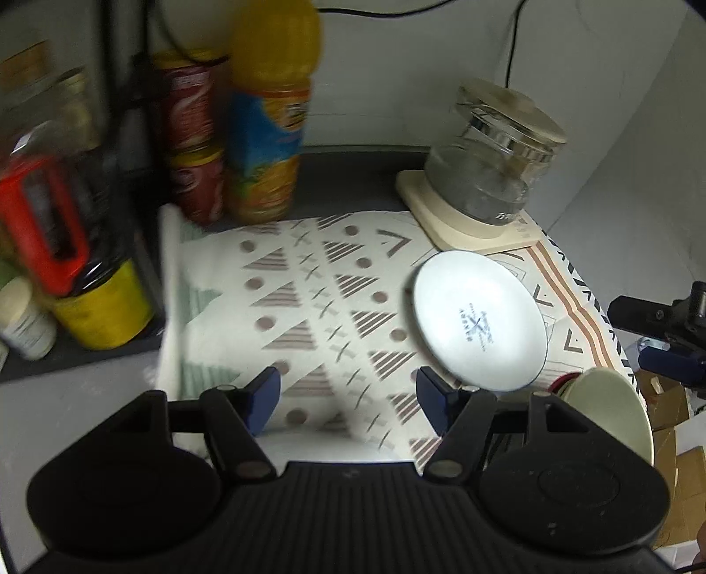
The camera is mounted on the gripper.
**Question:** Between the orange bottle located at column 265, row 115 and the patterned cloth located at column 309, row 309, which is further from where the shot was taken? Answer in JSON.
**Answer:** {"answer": "patterned cloth"}

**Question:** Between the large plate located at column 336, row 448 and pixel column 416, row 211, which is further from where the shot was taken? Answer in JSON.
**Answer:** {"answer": "pixel column 416, row 211"}

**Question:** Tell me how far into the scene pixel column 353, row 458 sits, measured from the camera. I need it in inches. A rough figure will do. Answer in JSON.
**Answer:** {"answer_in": 9}

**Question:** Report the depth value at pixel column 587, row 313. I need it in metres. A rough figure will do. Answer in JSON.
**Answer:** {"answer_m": 0.42}

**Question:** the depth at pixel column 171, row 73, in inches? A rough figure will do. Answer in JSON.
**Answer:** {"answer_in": 8}

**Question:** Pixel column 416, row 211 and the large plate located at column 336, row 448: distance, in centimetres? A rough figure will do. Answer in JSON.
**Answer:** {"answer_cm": 31}

